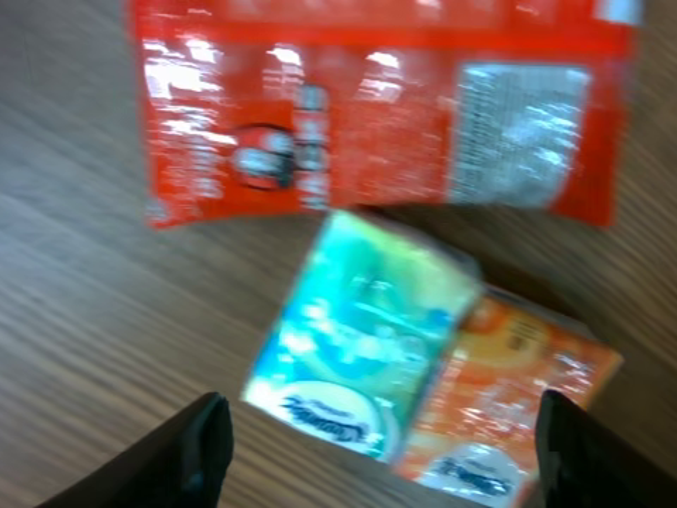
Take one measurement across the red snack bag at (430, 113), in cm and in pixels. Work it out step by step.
True span: about 12.4 cm
Edges: (145, 113), (624, 113)
Span in the image = 624 - 145 = 479 px
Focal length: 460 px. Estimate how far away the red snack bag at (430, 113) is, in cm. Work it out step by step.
Depth = focal length * true span / span in the image = 460 * 12.4 / 479 = 11.9 cm
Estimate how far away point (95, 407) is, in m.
0.178
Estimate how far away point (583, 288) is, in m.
0.170
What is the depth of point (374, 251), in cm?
13.3
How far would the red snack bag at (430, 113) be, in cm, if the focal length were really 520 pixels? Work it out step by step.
Depth = focal length * true span / span in the image = 520 * 12.4 / 479 = 13.5 cm
